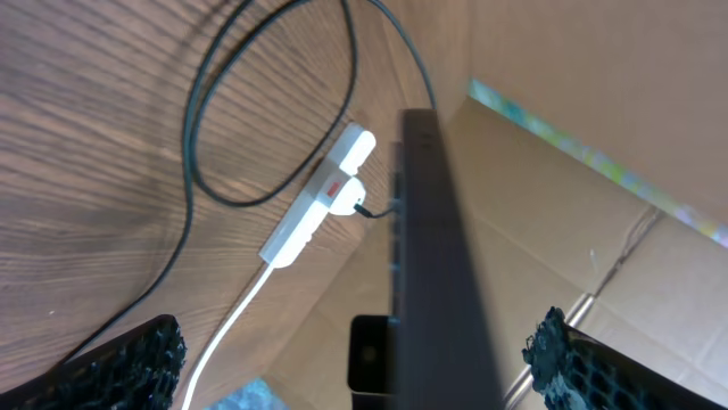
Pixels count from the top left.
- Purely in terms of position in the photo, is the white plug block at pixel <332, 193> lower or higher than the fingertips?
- The white plug block at pixel <332, 193> is higher in the photo.
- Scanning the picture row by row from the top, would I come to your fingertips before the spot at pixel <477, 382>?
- Yes.
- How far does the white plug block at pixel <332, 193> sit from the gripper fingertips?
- Distance is 0.336 m.
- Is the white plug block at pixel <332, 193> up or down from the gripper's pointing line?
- You'd move down.
